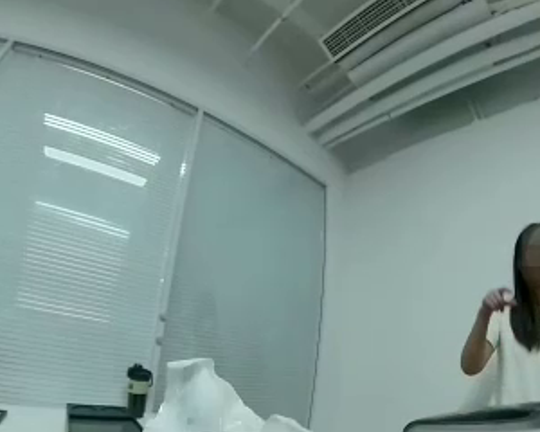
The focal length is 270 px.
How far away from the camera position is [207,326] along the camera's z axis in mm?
1151

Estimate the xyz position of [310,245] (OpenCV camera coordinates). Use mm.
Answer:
(268, 189, 1818)

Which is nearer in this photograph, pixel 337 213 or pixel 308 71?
pixel 337 213

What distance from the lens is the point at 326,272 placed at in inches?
72.23

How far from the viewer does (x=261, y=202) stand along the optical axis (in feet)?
5.404

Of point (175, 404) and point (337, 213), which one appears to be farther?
point (337, 213)

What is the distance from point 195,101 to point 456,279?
1.751 metres

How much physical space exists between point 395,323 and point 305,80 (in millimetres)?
1930

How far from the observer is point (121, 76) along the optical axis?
1.308m

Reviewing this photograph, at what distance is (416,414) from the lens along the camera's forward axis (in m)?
1.111

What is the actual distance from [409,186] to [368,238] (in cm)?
47.3

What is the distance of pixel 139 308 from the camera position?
3.196 ft

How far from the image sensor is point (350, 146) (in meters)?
2.532

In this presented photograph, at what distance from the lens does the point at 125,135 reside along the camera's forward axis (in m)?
1.213

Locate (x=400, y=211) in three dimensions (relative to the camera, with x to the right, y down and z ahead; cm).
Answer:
(89.0, -6.0, 188.2)

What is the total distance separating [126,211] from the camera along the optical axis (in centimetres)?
108.9

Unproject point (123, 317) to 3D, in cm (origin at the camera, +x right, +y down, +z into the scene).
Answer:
(-58.0, 38.3, 91.6)

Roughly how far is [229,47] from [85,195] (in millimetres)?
1593

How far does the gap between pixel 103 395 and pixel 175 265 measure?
0.640m

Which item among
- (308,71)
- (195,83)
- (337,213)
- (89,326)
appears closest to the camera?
(89,326)

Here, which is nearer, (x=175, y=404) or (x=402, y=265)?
(x=175, y=404)

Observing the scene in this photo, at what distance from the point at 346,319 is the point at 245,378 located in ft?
2.669

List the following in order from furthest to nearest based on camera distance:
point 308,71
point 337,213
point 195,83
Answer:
point 308,71 > point 337,213 > point 195,83
